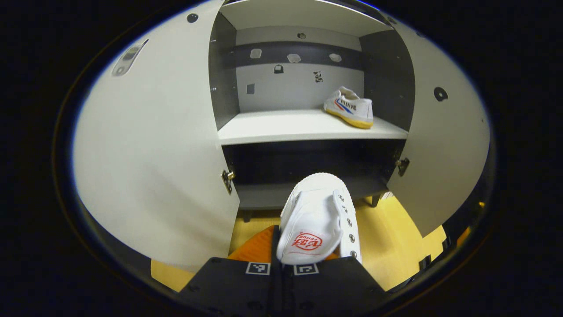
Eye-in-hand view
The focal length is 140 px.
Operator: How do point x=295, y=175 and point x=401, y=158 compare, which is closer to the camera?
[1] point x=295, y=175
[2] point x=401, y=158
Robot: 2
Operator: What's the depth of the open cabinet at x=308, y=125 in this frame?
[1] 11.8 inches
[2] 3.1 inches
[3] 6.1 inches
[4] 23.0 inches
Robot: 1
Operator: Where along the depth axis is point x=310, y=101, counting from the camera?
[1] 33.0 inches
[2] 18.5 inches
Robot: 2
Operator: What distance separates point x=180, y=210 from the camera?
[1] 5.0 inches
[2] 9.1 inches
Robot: 1
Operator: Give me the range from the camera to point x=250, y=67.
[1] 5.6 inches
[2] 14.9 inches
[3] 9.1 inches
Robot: 2
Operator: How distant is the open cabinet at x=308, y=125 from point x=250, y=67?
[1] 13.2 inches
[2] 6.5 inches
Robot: 1
